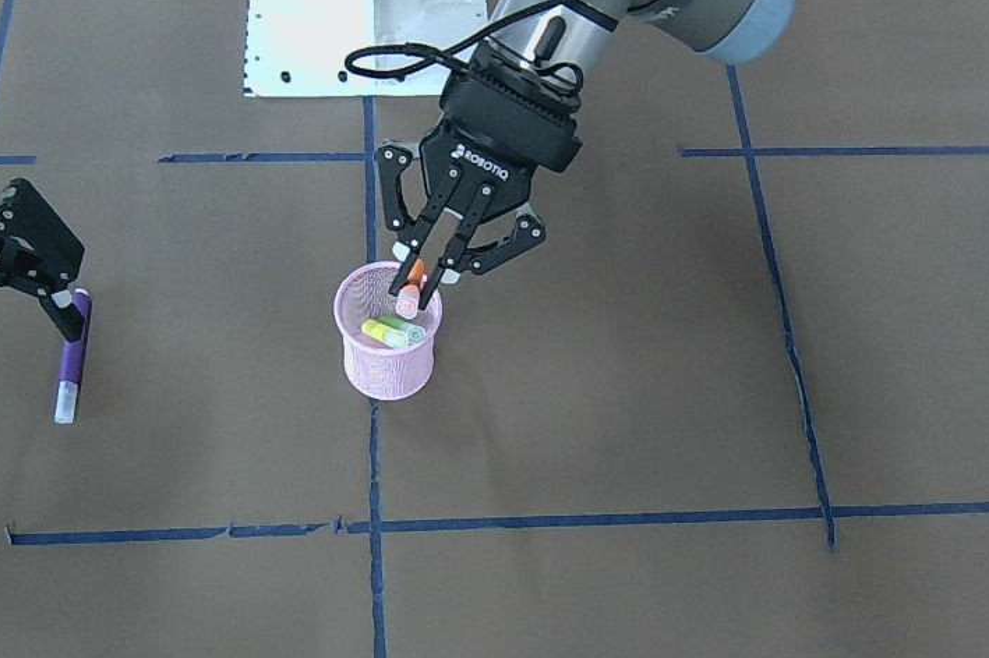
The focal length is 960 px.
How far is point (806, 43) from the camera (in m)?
1.08
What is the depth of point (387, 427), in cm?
87.5
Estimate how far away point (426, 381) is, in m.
0.89
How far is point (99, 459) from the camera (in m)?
0.85
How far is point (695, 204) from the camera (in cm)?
99.0
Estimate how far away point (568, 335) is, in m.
0.92
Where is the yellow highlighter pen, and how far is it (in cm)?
(396, 339), 79.2 cm
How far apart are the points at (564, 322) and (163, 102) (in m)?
0.48
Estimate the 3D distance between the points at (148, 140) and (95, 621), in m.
0.50
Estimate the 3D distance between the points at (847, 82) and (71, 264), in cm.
88.0
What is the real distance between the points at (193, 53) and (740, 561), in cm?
76.7
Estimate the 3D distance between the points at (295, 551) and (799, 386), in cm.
49.5
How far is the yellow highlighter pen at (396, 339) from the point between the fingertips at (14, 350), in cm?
29.5
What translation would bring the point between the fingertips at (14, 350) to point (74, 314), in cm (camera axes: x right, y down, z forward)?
4.8, -2.1, -2.5
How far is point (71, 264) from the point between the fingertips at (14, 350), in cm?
9.3
